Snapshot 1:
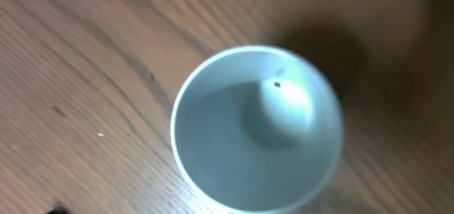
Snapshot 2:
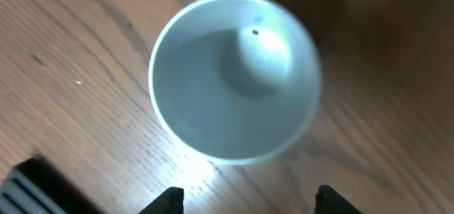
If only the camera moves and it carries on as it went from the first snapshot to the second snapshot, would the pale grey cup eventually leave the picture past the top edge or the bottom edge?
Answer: the top edge
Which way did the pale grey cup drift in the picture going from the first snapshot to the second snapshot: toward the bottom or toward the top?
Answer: toward the top
